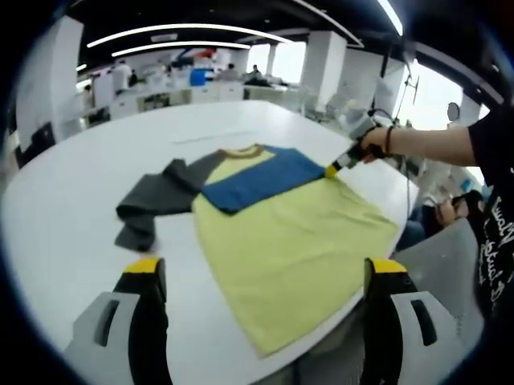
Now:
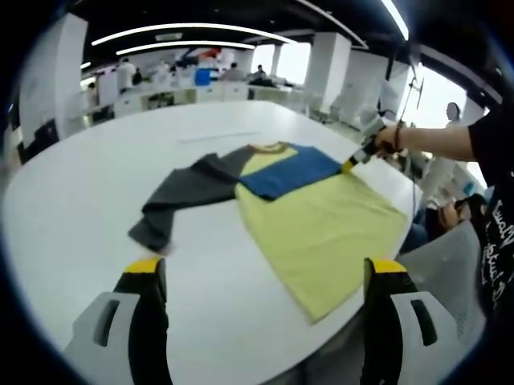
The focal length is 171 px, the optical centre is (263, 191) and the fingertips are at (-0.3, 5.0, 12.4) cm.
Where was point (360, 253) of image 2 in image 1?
[340, 273]
